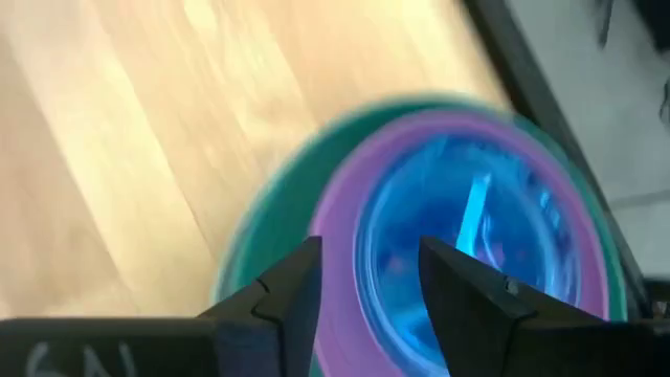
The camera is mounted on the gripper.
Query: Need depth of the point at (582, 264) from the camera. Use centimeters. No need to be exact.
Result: 21 cm, roughly.
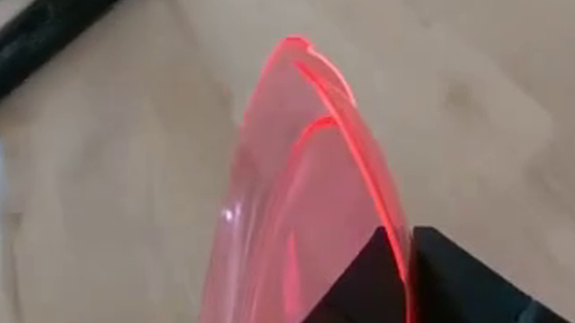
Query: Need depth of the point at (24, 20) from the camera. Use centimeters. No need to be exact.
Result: 57 cm, roughly.
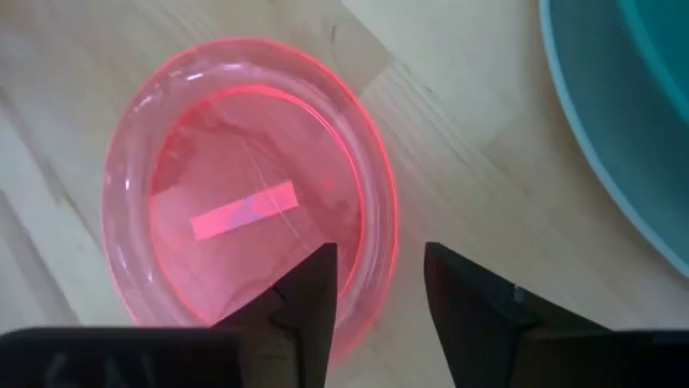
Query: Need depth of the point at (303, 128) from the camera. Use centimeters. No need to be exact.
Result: 15 cm, roughly.
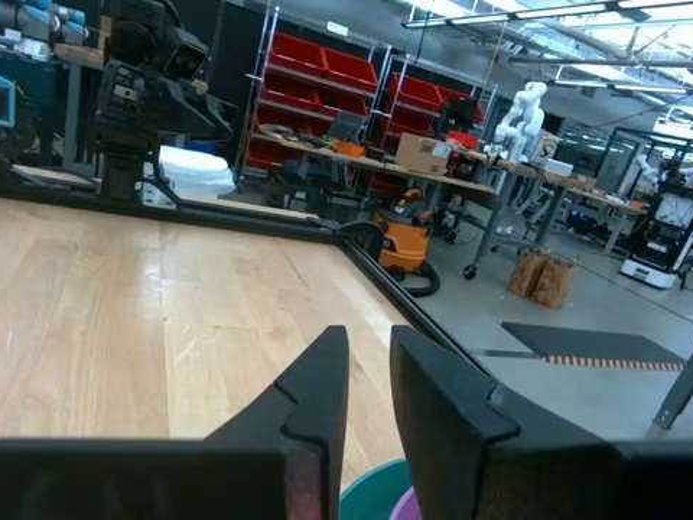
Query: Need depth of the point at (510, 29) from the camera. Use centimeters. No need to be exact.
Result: 547 cm, roughly.
